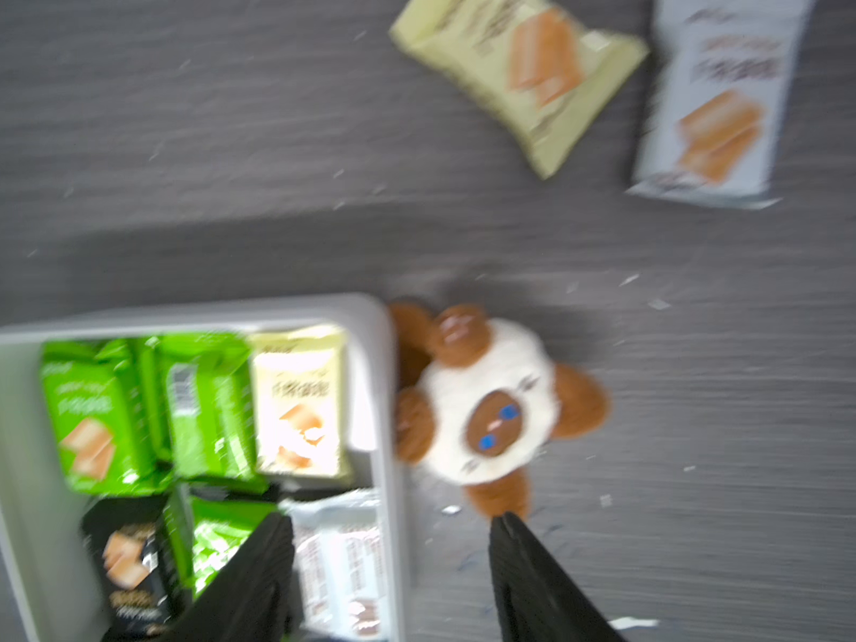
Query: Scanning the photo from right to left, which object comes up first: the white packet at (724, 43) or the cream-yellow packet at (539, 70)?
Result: The white packet
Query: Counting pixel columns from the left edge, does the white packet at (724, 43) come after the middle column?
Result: Yes
